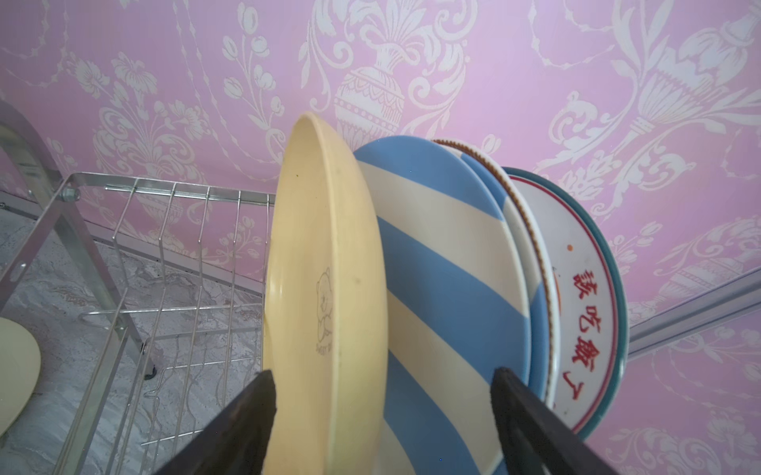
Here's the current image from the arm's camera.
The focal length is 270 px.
If someone looks at this photo as it is, which side, left or right, should they search for the racked sunburst plate near <584, 296>? right
Which way should the racked sunburst plate near <584, 296> slide to reach the nearer side edge of the photo, right or left? right
